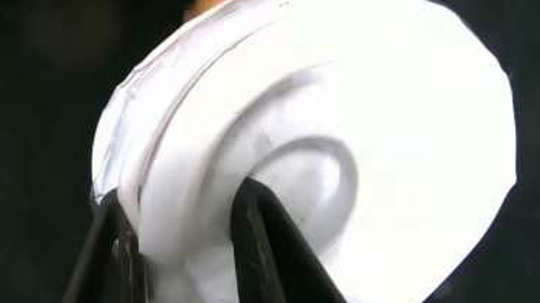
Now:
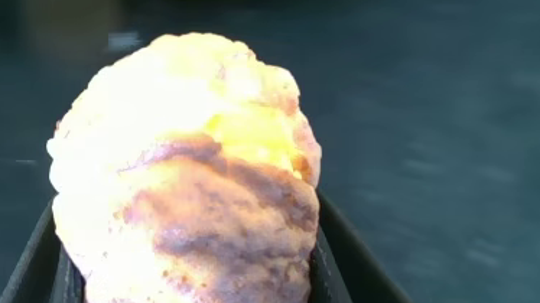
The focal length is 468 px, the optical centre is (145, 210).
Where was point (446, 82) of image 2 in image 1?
out of view
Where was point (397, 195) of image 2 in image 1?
hidden
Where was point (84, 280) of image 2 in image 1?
moved
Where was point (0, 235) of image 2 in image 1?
hidden
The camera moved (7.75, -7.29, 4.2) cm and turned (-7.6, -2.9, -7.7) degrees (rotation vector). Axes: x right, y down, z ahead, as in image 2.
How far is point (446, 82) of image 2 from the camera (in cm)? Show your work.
Match in image 1: out of view, so can't triangulate
Depth ~ 18.0 cm
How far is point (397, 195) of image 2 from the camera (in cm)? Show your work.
Match in image 1: hidden, so can't triangulate
Depth ~ 18.9 cm
